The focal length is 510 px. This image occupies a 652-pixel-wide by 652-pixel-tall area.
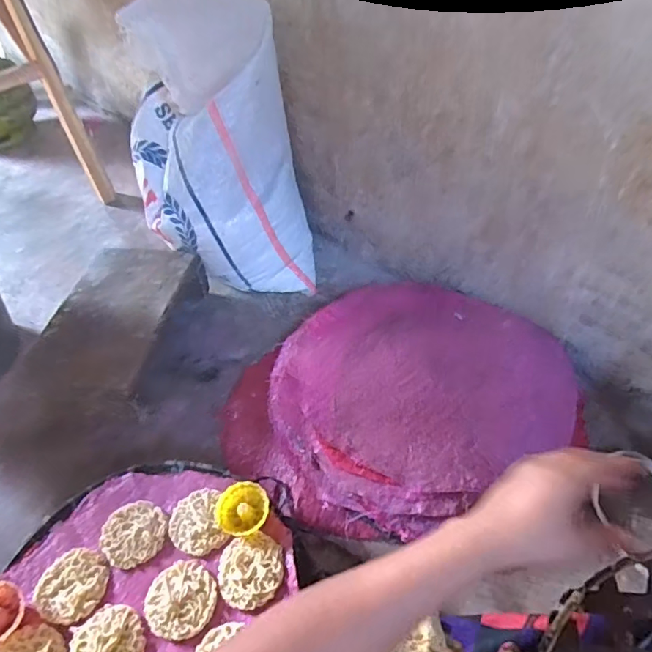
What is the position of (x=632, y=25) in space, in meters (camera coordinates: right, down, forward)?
(0.297, -0.290, 0.501)

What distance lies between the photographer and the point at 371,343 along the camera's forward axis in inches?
32.00

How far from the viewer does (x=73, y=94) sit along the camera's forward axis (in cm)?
162.6

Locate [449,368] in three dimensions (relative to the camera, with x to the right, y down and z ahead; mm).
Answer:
(185, 64, 760)

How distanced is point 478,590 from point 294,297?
0.58 meters

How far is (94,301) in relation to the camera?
856mm

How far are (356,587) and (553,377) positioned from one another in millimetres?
485

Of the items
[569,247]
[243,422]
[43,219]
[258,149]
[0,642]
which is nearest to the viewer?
[0,642]

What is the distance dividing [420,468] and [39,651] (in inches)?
18.41

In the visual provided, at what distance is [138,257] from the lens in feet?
3.08

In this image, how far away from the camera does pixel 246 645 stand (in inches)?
12.96

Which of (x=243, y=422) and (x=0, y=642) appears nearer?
(x=0, y=642)

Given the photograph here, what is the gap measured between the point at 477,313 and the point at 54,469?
0.70 meters

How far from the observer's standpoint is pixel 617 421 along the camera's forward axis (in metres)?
0.73

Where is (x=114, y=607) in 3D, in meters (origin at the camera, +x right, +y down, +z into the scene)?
(-0.231, 0.309, 0.550)

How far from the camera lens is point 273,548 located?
0.57m

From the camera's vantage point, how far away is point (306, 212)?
104.2 centimetres

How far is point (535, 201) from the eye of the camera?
2.250 feet

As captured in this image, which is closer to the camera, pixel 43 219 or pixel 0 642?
pixel 0 642

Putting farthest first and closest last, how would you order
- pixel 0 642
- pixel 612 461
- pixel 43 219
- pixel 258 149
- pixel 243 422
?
pixel 43 219
pixel 258 149
pixel 243 422
pixel 0 642
pixel 612 461

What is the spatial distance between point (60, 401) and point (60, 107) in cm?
64.9

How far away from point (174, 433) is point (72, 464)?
0.507 feet

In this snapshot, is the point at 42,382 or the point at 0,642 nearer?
the point at 0,642
